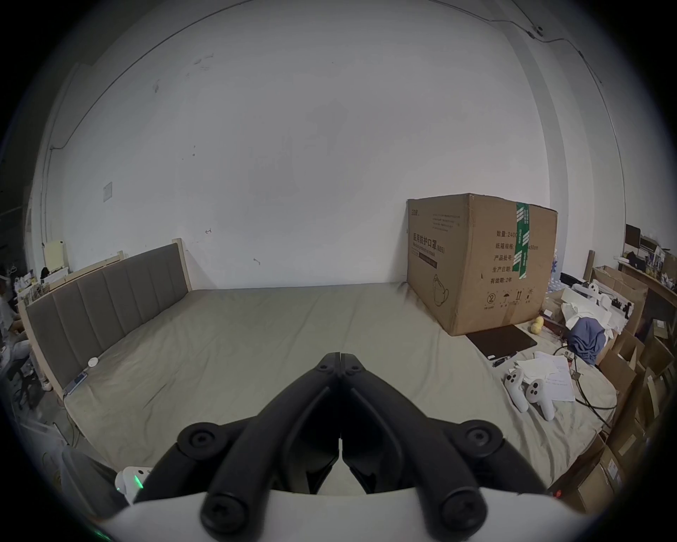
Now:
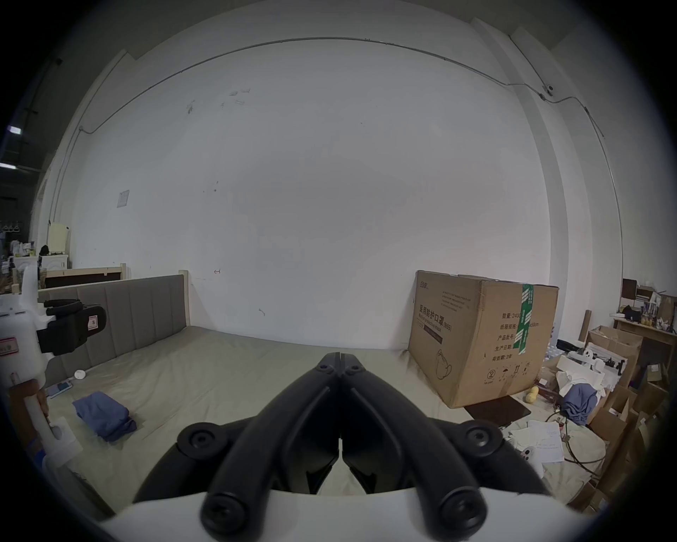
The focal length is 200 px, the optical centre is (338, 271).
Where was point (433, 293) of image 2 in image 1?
[424, 218]
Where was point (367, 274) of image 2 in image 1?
[355, 207]
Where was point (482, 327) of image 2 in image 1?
[475, 245]
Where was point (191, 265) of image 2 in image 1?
[183, 232]
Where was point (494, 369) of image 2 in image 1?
[494, 293]
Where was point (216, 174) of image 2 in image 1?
[192, 140]
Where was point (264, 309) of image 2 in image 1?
[259, 258]
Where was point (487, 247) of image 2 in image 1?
[480, 174]
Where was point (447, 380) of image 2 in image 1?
[446, 305]
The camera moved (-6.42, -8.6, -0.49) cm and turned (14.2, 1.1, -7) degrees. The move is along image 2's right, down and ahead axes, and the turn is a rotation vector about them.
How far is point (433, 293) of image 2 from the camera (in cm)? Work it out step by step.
Match in image 1: (424, 218)
Lens distortion: too large to triangulate
Estimated depth ~ 92.3 cm
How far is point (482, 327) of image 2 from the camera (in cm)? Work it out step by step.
Match in image 1: (475, 245)
Lens distortion: too large to triangulate
Estimated depth ~ 55.1 cm
